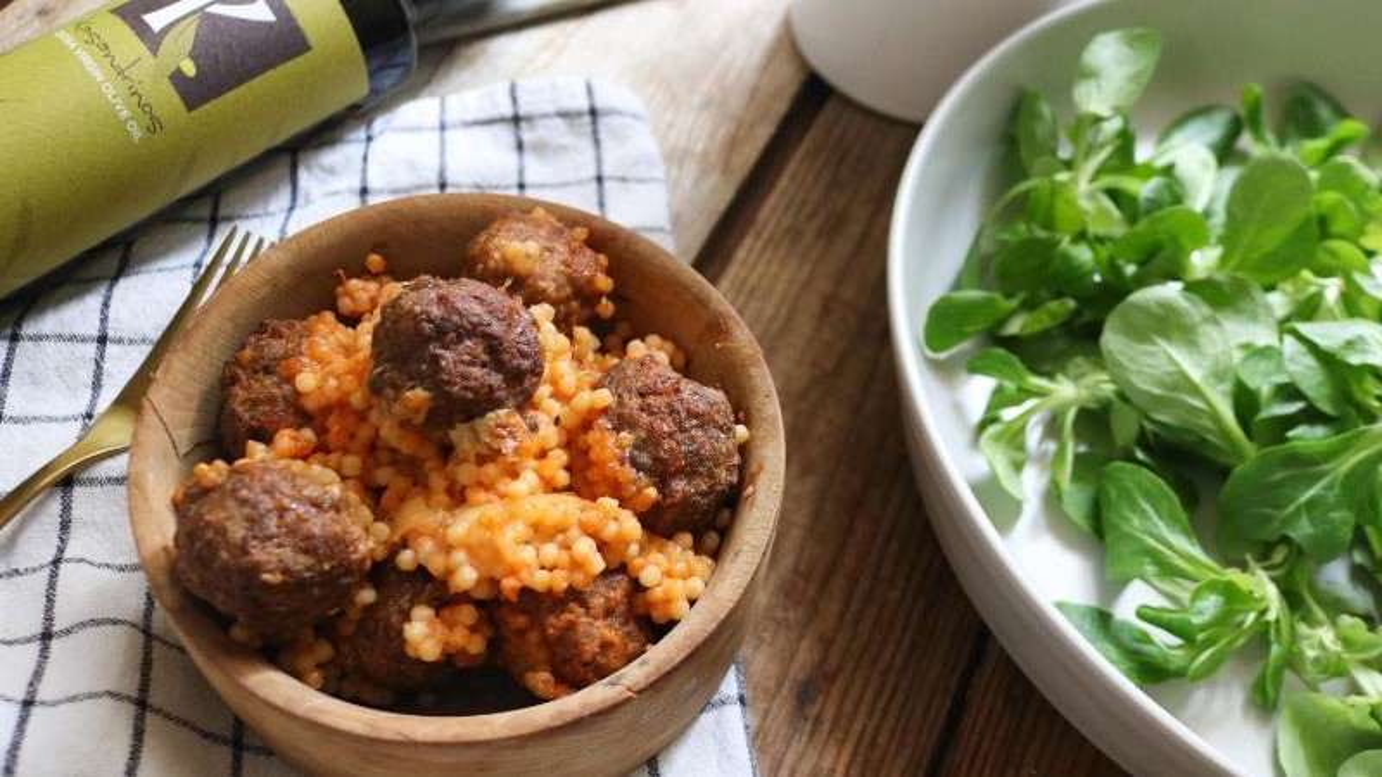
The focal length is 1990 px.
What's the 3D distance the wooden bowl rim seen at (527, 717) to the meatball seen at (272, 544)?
The actual distance between the wooden bowl rim seen at (527, 717) and the meatball seen at (272, 544) is close to 67 mm.
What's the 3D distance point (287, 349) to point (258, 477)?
The actual distance between point (287, 349) and point (258, 477) is close to 52 mm.
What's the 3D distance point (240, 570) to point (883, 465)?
The actual distance between point (240, 570) and point (883, 465) is close to 219 mm.
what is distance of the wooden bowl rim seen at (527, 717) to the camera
The distance from the camera to the wooden bowl rim seen at (527, 717) is 430 mm.
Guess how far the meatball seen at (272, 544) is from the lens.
The meatball seen at (272, 544) lies at roughly 431 mm from the camera.
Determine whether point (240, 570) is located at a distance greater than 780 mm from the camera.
no
